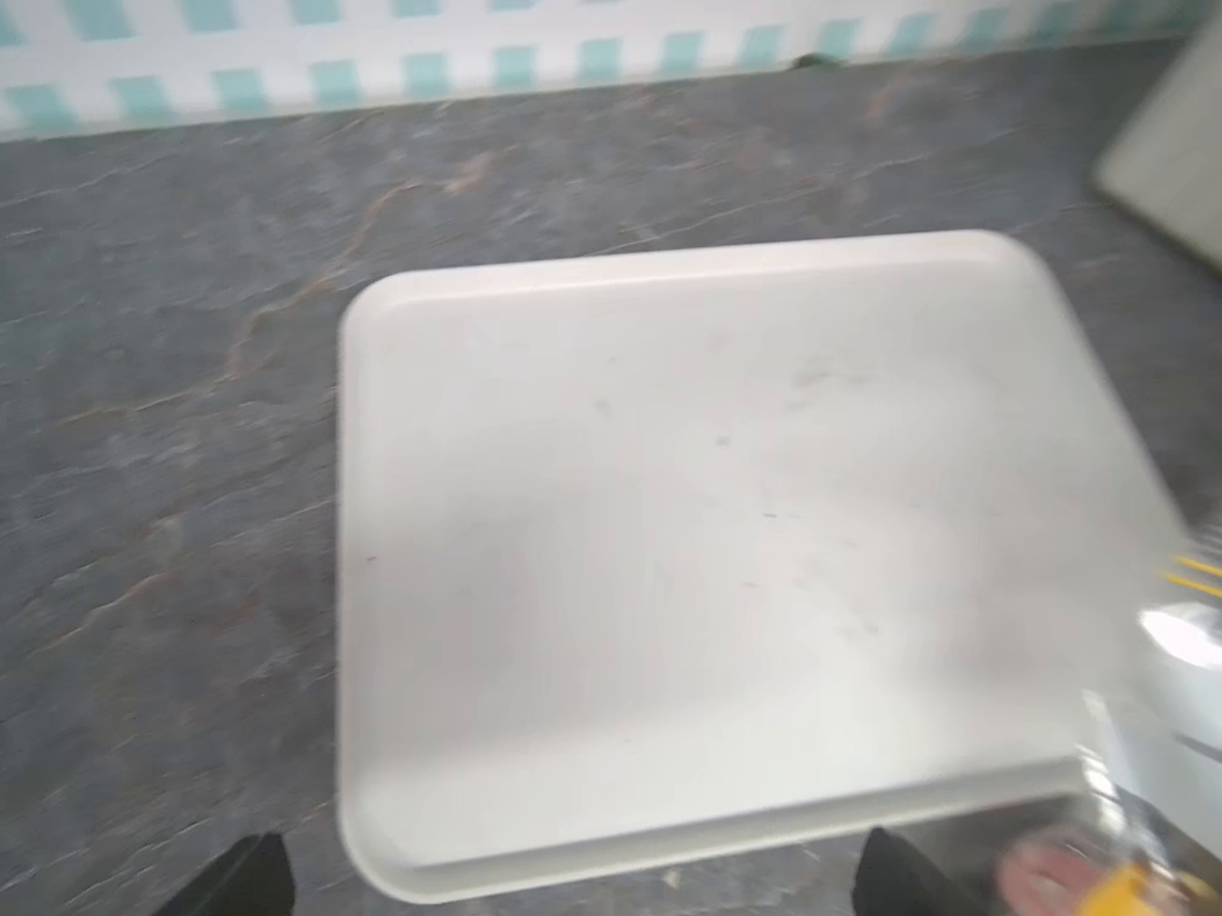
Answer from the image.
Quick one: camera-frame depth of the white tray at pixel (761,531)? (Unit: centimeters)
approx. 28.2 centimeters
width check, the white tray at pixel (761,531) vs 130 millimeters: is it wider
yes
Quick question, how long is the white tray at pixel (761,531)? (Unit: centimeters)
approx. 39.4 centimeters
